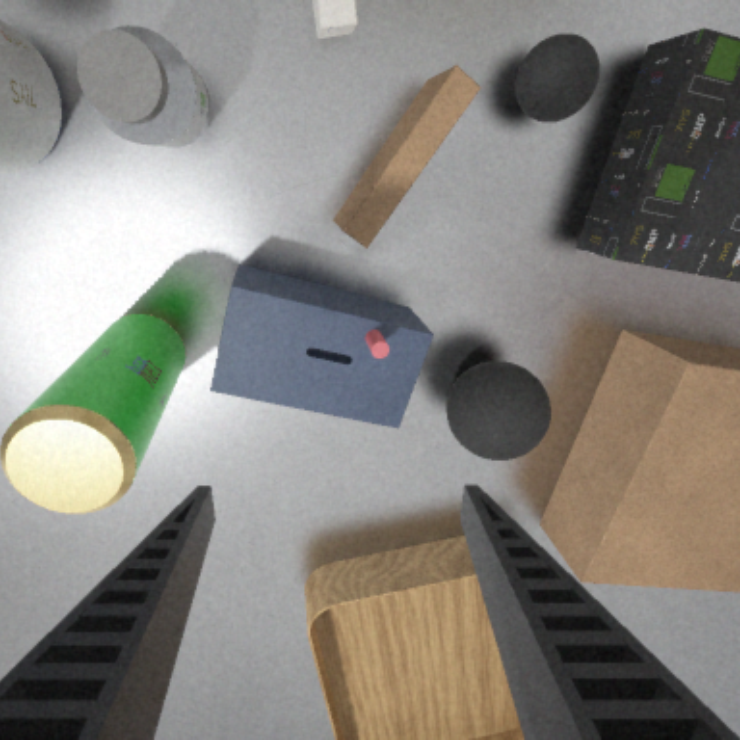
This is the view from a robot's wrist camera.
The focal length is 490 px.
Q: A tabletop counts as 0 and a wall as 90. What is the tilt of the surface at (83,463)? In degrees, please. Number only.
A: 0
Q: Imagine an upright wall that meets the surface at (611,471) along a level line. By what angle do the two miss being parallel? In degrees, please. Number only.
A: 0
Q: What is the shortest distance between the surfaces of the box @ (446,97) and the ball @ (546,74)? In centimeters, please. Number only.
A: 3.3
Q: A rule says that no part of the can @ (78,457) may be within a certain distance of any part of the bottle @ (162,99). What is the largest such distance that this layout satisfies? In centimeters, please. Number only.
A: 9.9
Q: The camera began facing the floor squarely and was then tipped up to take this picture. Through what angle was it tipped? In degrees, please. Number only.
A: 25
